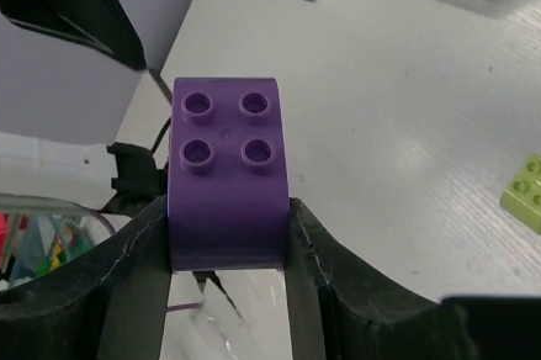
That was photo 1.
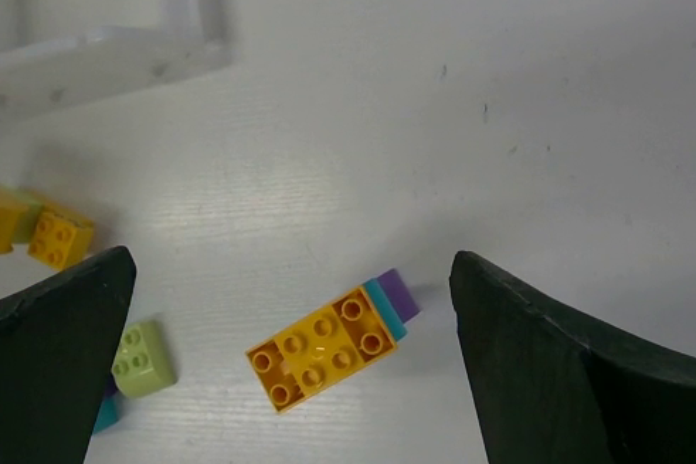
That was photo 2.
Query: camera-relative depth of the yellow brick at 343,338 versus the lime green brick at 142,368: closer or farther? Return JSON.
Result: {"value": "closer"}
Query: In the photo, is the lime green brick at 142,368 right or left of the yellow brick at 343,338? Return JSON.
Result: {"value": "left"}
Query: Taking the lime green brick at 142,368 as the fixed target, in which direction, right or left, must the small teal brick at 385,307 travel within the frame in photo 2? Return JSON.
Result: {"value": "left"}
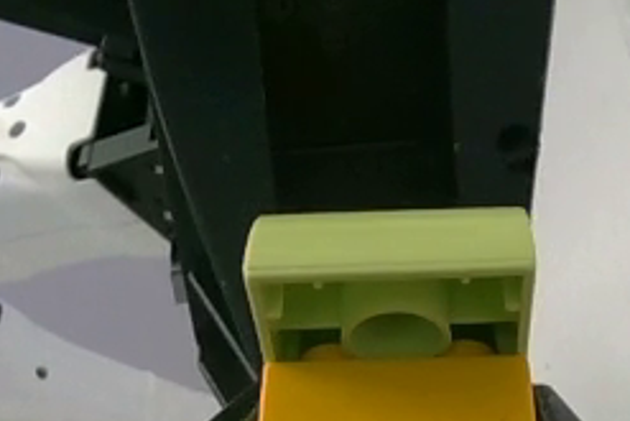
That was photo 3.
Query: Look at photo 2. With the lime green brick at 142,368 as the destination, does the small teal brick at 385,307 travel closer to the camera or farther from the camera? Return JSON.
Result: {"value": "farther"}
